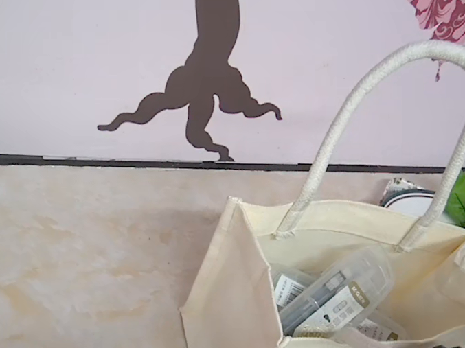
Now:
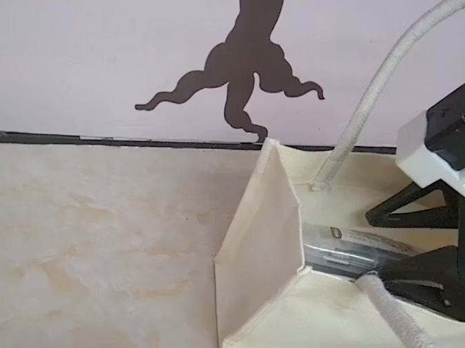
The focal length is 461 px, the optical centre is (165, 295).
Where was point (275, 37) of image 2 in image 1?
[232, 61]
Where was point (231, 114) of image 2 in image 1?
[193, 135]
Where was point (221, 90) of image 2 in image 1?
[182, 112]
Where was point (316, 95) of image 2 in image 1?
[274, 115]
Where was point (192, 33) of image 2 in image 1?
[149, 58]
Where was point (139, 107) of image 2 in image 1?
[101, 127]
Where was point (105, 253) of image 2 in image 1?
[68, 274]
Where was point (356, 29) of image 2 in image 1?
[310, 53]
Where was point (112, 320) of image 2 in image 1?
[75, 342]
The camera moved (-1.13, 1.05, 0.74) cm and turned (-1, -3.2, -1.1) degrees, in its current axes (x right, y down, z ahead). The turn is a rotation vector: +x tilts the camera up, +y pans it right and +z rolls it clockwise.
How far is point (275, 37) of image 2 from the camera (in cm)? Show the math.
Match in image 1: (232, 61)
Lens distortion: small, but non-square pixels can throw off triangulation
Depth by eye ≈ 55.1 cm
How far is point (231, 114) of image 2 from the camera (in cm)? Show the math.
Match in image 1: (193, 135)
Lens distortion: small, but non-square pixels can throw off triangulation
Depth by eye ≈ 61.0 cm
